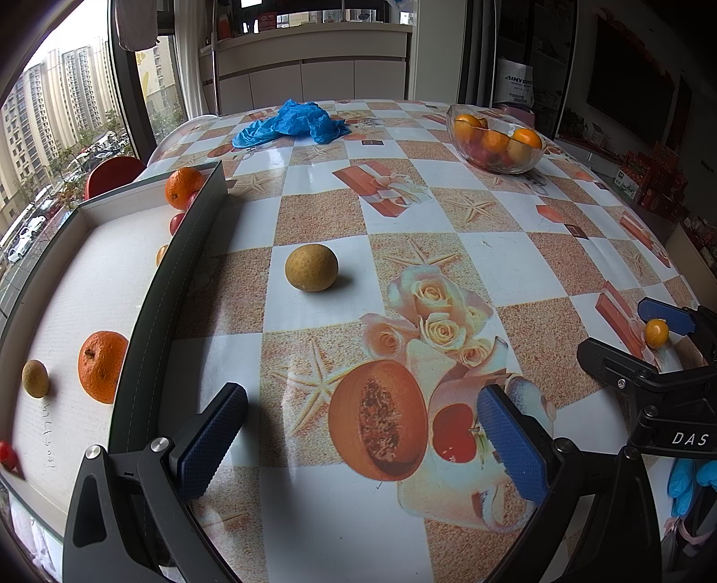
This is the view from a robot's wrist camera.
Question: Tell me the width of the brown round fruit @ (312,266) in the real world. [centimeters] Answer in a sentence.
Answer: To fit around the brown round fruit @ (312,266), the fingers should spread 2.7 cm.

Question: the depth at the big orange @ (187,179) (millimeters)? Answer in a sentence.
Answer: Relative to the camera, the big orange @ (187,179) sits at a depth of 180 mm.

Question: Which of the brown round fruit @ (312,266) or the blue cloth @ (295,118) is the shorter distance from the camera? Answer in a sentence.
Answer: Looking at the brown round fruit @ (312,266) and the blue cloth @ (295,118), the camera sits closer to the brown round fruit.

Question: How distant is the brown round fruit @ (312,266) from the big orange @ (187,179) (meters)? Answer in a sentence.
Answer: The big orange @ (187,179) and the brown round fruit @ (312,266) are 0.156 m apart.

